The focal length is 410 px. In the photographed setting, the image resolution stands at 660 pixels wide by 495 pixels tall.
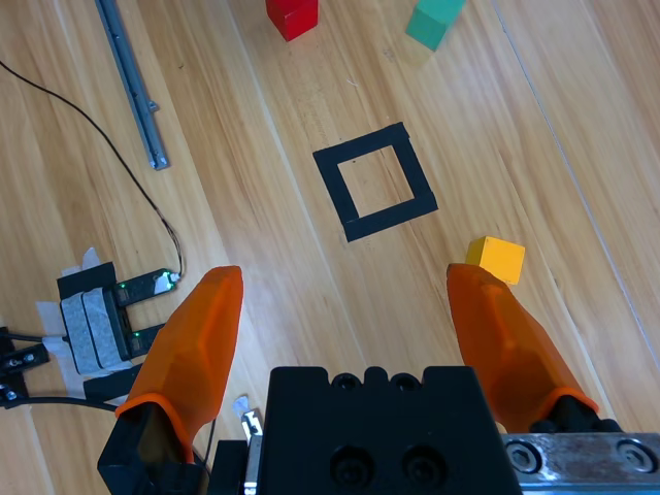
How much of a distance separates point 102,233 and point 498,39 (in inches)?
18.71

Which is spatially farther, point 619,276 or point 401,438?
point 619,276

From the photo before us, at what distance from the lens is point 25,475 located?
1.227ft

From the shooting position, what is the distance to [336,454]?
0.07m

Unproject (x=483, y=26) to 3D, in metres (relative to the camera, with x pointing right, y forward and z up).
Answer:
(0.173, 0.451, 0.259)

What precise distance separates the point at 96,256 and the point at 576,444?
42.9 centimetres

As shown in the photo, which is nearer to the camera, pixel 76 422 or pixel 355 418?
pixel 355 418

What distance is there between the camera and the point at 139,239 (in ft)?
1.33

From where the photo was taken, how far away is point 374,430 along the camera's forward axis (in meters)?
0.07

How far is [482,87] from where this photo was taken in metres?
0.44

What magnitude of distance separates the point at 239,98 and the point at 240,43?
63 millimetres

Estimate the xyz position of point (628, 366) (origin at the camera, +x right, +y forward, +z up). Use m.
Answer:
(0.311, 0.416, -0.115)

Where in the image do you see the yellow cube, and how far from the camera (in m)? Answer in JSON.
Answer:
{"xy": [495, 259], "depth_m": 0.391}

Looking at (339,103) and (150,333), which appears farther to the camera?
(339,103)

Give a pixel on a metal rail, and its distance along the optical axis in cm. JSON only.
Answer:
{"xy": [129, 77], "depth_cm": 40.8}

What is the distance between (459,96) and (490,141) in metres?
0.06

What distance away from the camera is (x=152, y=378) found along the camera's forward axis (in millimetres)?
91

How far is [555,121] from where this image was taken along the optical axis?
0.44m

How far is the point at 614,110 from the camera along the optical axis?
0.45 metres
